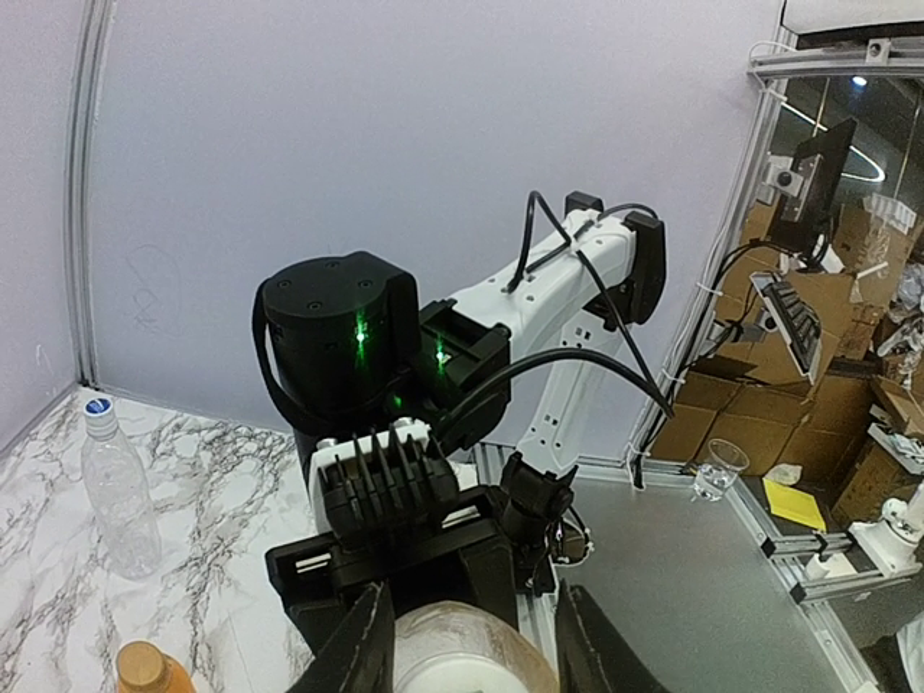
Relative to my gripper, is the white cap at (97, 410) on the left or the right?
Options: right | left
left
the orange bottle at (146, 670) relative to the jaws, all three axes please
Options: 232mm to the left; 217mm down; 65mm forward | 232mm to the left; 217mm up; 65mm forward | 232mm to the right; 217mm down; 65mm forward | 232mm to the right; 217mm up; 65mm forward
232mm to the left; 217mm down; 65mm forward
What is the depth gap between the gripper fingertips and the tall bottle at (113, 472), along the approach direction only?
Options: 118mm | 389mm | 214mm | 65mm
214mm
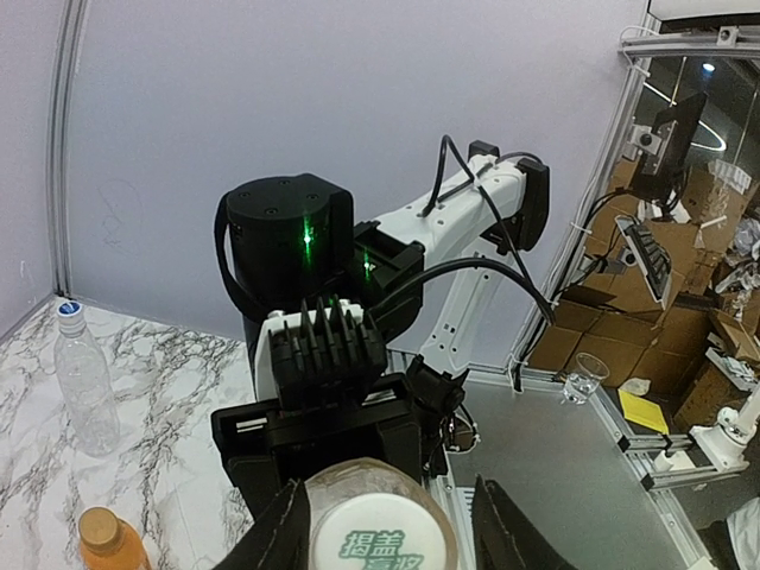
Relative to my gripper, is the orange bottle at (109, 543) on the left or the right?
Options: left | right
left
What is the depth gap between the gripper fingertips and the orange bottle at (109, 543), along the approach direction only?
Options: 235mm | 32mm | 62mm | 120mm
62mm
